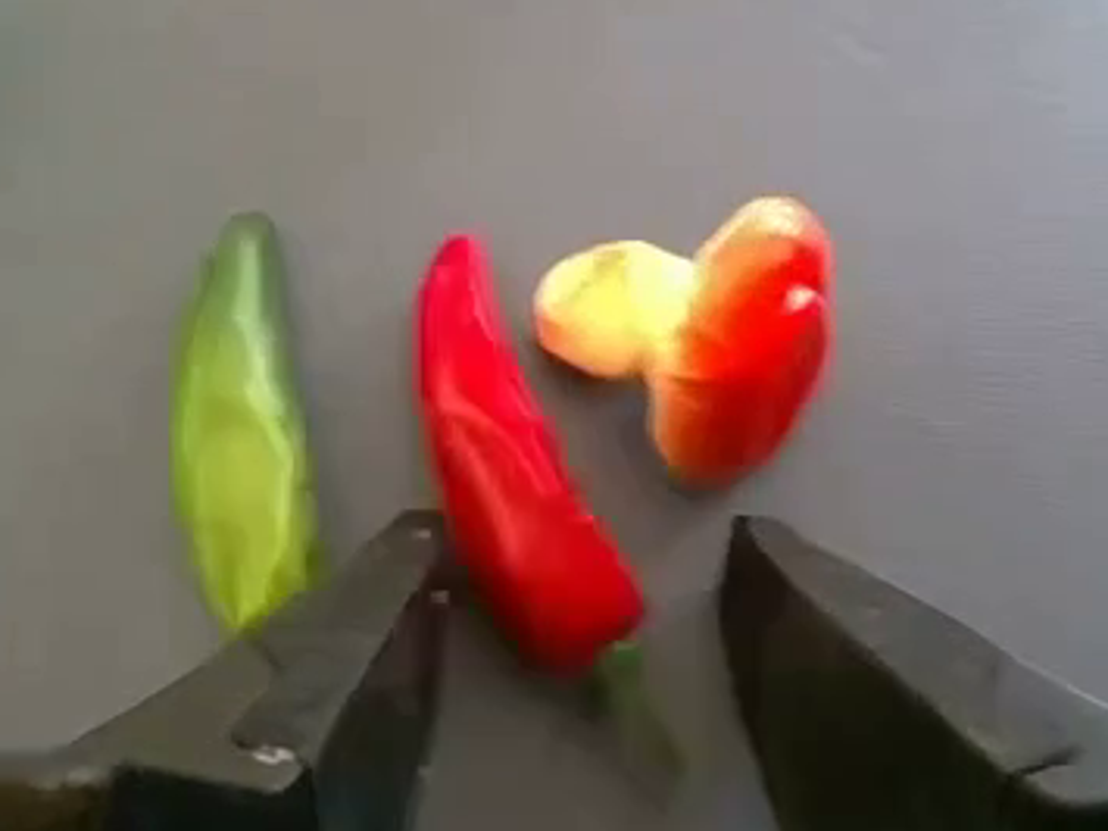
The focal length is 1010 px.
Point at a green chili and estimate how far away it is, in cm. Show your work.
Position in the image: (241, 426)
Edges: (168, 431), (305, 418)
Apparent span = sqrt((305 - 168)**2 + (431 - 418)**2) = 138 px
Real span ~ 1.4 cm
Distance = focal length * real span / apparent span = 1010 * 1.4 / 138 = 10.2 cm
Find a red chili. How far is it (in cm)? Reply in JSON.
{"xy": [516, 485], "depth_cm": 10.2}
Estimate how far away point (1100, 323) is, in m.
0.120
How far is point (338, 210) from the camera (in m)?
0.125
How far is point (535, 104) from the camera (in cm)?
13.2
